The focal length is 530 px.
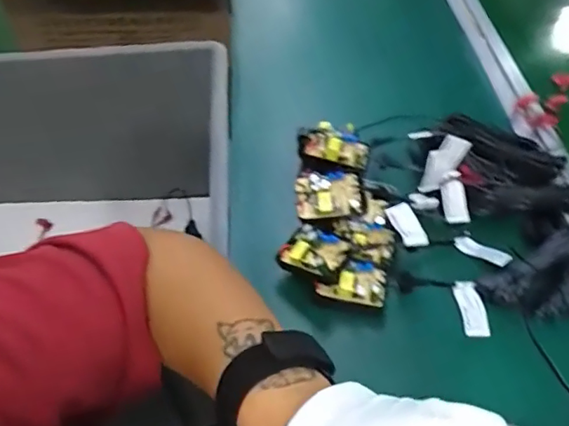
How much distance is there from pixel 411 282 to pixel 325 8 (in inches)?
32.67

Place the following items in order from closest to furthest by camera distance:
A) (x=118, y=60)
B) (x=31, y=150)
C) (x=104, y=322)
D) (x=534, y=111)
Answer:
(x=104, y=322) < (x=534, y=111) < (x=118, y=60) < (x=31, y=150)

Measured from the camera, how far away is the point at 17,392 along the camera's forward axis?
236 millimetres

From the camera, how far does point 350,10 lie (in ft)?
3.644

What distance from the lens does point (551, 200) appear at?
44.7 centimetres

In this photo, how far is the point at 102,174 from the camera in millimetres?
840

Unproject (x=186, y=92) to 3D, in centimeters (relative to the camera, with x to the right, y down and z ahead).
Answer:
(-13.7, -16.9, 75.0)

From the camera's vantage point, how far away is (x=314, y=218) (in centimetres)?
44.4

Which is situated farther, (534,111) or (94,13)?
(94,13)

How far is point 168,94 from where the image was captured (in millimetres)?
749

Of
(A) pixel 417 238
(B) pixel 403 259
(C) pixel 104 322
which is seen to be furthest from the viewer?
(B) pixel 403 259

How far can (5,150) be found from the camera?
782mm

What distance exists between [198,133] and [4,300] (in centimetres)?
58.1

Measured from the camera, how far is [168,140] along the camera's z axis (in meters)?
0.813

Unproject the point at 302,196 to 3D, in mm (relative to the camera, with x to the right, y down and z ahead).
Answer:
(15, -14, 446)

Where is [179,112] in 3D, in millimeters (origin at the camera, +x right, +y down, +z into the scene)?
(-153, -147, 778)

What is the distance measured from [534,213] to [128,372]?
35.4 centimetres

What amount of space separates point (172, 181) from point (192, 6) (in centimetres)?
55.7

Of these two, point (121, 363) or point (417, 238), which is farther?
point (417, 238)

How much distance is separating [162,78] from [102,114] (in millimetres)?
111

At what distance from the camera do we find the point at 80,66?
0.701 m

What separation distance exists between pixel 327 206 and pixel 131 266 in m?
0.175

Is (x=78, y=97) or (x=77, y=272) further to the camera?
(x=78, y=97)
